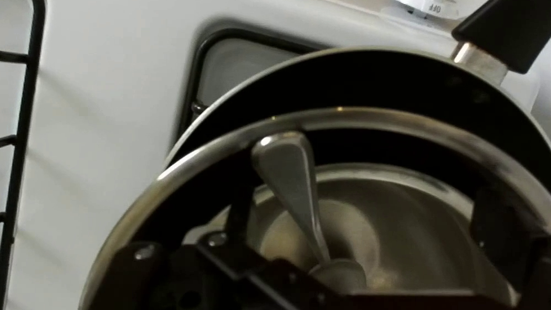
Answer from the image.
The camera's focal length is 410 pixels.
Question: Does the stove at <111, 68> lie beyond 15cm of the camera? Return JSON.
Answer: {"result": true}

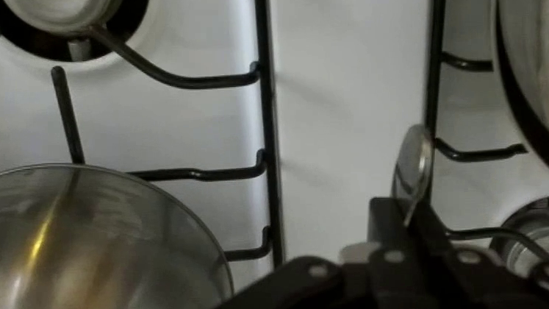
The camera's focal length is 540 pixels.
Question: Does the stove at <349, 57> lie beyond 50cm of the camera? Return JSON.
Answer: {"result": false}

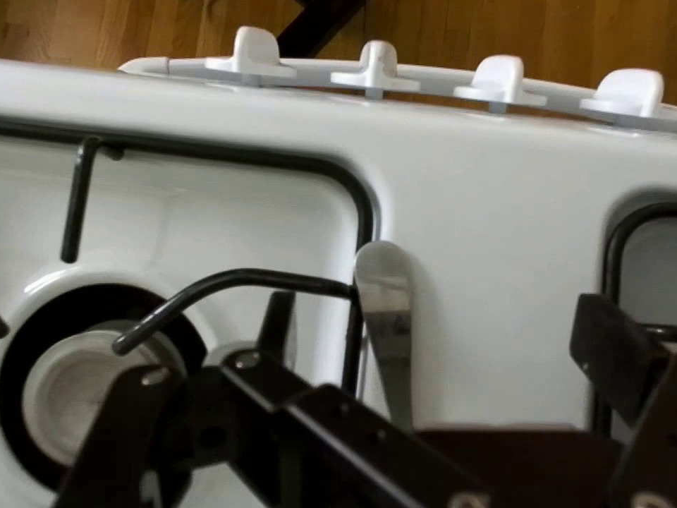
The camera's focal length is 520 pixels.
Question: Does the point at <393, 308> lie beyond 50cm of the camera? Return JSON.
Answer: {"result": false}

